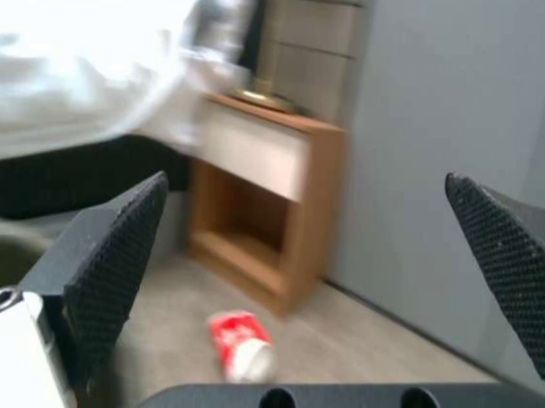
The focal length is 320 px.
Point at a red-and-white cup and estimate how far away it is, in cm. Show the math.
Location: (243, 344)
Edge pixels: (218, 355), (269, 338)
Span in pixels = √((269 - 218)² + (355 - 338)²) = 54 px
Real span ≈ 11.9 cm
Distance = focal length × real span / span in pixels = 320 × 11.9 / 54 = 70.5 cm
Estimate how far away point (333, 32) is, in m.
1.13
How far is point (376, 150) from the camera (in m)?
1.09
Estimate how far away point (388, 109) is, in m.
1.05
